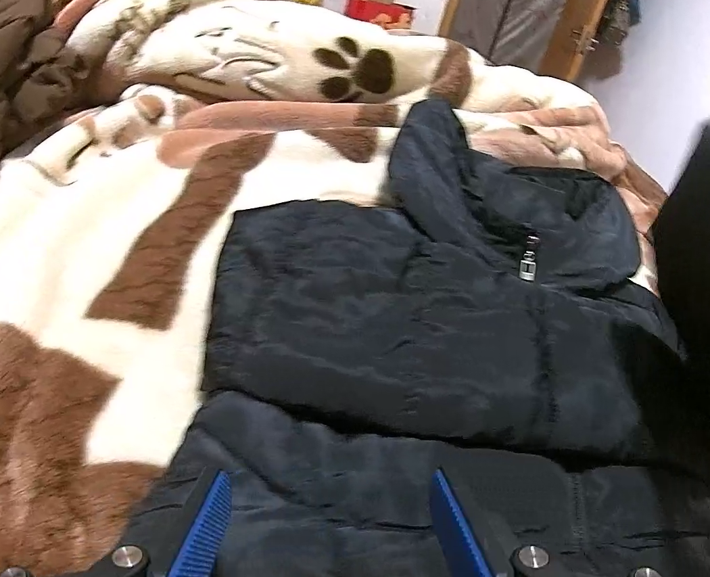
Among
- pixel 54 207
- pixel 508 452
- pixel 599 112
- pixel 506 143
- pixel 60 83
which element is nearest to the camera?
pixel 508 452

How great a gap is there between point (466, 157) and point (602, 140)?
541 mm

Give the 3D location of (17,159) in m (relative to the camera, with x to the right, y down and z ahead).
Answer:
(-0.407, -0.186, 0.375)

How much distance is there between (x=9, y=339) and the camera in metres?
0.214

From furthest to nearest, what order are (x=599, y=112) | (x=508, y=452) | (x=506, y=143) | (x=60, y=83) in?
(x=599, y=112), (x=506, y=143), (x=60, y=83), (x=508, y=452)

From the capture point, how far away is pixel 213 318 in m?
0.240

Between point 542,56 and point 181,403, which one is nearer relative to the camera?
point 181,403

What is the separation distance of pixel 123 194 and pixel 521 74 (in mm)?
752

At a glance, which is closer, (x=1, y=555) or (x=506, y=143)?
(x=1, y=555)

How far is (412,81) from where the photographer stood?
61.5 centimetres

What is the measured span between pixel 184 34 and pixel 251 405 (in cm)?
58.9

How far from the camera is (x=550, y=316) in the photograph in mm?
286

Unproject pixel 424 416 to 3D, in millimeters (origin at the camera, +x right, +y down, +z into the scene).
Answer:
(37, 67, 211)

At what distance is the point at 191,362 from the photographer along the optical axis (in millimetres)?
248

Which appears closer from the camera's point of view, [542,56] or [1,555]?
[1,555]

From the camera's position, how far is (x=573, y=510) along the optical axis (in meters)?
0.204

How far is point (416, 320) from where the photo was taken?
25.2cm

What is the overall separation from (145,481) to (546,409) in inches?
9.24

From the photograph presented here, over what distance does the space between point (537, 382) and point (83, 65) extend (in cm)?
65.7

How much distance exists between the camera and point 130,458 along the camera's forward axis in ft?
0.609

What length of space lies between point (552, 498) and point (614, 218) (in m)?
0.331

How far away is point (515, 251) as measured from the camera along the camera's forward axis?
0.363 m

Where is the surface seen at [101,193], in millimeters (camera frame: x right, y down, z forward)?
(-241, -104, 346)
